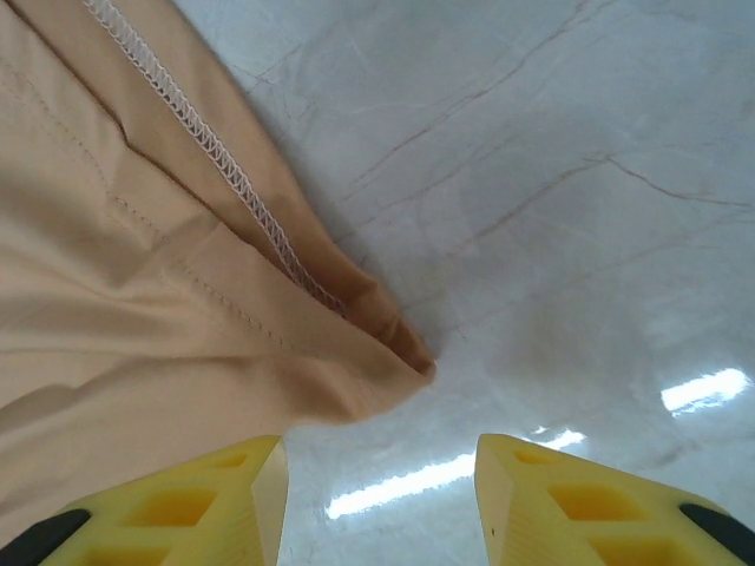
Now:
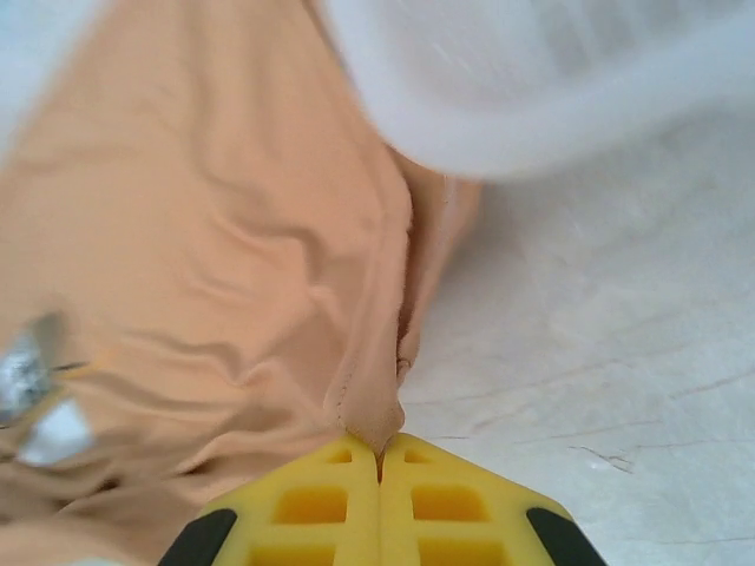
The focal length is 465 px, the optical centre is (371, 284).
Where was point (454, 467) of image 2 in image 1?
on the gripper
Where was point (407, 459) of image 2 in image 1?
on the gripper
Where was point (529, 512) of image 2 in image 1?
on the gripper
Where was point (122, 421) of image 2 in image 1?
out of view
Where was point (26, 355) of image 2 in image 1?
out of view
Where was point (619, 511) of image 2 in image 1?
[417, 425]
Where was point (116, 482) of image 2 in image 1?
out of view
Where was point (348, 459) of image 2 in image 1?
on the gripper
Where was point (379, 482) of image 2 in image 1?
on the gripper
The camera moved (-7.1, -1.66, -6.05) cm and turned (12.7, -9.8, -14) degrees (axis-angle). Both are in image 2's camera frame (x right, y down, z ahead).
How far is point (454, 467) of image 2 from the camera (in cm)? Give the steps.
Same point in image 1: it moves with the camera, so can't triangulate
Estimated depth: about 7.4 cm
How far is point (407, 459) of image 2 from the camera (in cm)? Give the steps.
Same point in image 1: it moves with the camera, so can't triangulate
Estimated depth: about 8.0 cm
